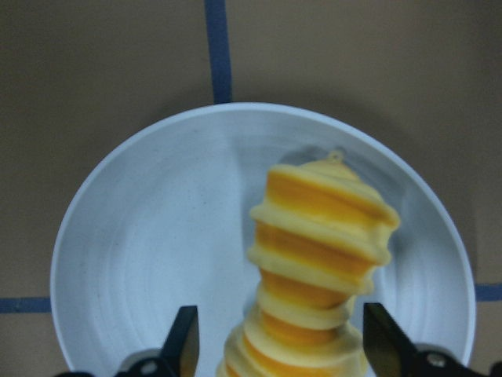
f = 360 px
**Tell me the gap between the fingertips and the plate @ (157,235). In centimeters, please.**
roughly 8.0 cm

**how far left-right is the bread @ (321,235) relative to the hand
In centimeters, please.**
right by 1.5 cm

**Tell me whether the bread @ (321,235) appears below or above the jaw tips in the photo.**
above

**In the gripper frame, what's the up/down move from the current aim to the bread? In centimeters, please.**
up by 4.2 cm

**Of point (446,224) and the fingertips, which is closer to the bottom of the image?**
the fingertips

